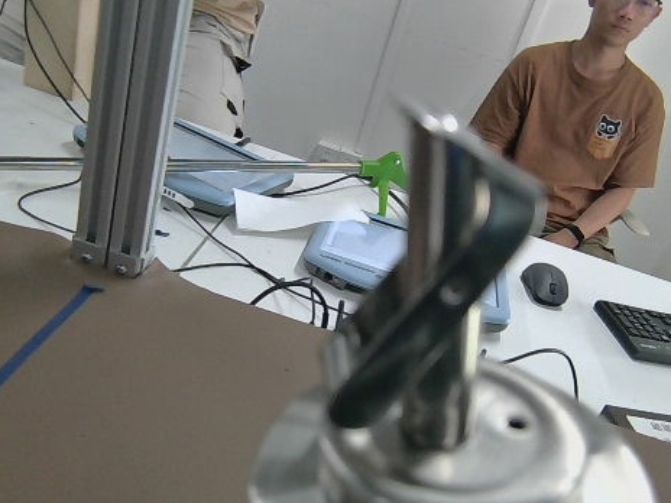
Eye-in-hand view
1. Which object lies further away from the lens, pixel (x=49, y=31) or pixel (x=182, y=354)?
pixel (x=49, y=31)
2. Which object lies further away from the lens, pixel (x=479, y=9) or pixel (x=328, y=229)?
pixel (x=479, y=9)
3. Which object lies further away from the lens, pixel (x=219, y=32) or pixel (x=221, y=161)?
pixel (x=219, y=32)
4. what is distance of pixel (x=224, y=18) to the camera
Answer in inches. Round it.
61 inches
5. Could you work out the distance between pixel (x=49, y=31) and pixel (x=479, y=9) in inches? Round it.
63 inches
